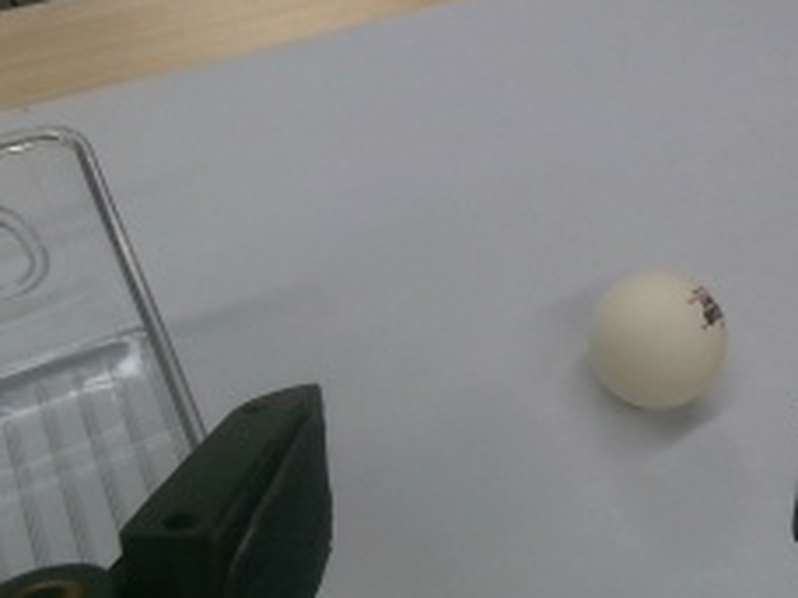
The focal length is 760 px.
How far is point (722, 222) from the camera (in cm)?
27.9
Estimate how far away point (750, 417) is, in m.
0.235
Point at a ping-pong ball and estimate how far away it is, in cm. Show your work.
Location: (656, 344)
Opposite edges: (589, 340), (726, 340)
Size in the image = 726 - 589 = 137 px
True size ≈ 3.7 cm
Distance from the camera = focal length × true size / size in the image = 760 × 3.7 / 137 = 20.5 cm
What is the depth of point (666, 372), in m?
0.207
